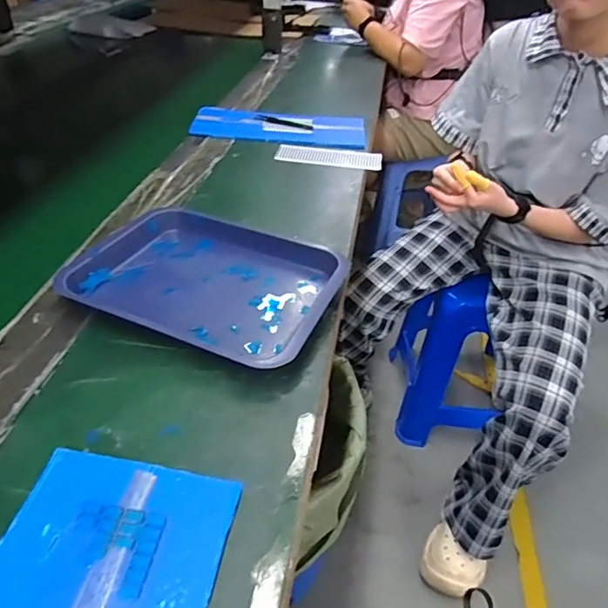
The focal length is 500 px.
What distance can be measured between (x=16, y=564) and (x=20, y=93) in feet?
4.973

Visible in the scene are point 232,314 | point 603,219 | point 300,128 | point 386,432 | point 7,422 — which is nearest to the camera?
point 7,422

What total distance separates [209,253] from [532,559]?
0.963 m

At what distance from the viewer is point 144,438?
16.98 inches

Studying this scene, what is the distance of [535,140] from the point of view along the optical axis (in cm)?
93.1

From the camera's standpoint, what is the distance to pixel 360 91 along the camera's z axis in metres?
1.769

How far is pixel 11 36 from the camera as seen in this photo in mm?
1583

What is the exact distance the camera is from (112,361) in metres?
0.503

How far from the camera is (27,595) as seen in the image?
33.2 cm

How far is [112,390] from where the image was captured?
1.555 feet

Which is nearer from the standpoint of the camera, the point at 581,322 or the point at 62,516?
the point at 62,516

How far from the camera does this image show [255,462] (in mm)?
415

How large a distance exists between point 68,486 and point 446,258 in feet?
2.865

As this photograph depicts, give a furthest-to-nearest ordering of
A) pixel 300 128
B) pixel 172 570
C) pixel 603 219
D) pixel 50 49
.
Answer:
pixel 50 49 → pixel 300 128 → pixel 603 219 → pixel 172 570

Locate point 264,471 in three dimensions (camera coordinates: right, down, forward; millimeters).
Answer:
(-32, 137, 410)

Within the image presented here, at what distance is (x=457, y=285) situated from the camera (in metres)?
1.139

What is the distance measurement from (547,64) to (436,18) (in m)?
0.675

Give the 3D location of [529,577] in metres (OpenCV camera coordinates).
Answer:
(0.480, 0.582, 1.071)

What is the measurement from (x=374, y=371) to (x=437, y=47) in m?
0.969

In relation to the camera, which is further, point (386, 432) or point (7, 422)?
point (386, 432)

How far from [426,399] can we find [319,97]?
3.772ft

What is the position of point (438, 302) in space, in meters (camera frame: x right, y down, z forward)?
(0.314, -0.003, 1.174)
